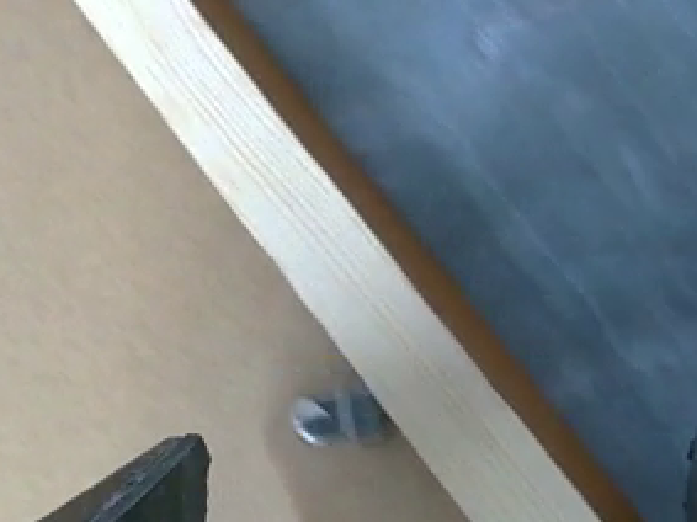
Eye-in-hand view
How far off is the spot at pixel (245, 171) from whoever took this picture?
Options: 312 mm | 164 mm
164 mm
Checking: how far is the spot at pixel (365, 33) from my camera right now?
Options: 176 mm | 360 mm
176 mm
Depth estimate for the spot at pixel (562, 313), please.
Options: 160 mm | 241 mm | 548 mm | 364 mm
160 mm
How far away from the viewer does the spot at pixel (25, 163) sit?
Options: 201 mm | 986 mm | 580 mm | 341 mm
201 mm
Let me know the depth of the spot at pixel (387, 136).
Options: 499 mm | 294 mm | 173 mm | 845 mm
173 mm
what depth is the spot at pixel (629, 116) at
Options: 158 mm | 237 mm | 105 mm
158 mm
Compute the depth of the spot at pixel (225, 33) in camera coordinates.
Options: 174 mm | 86 mm | 356 mm
174 mm
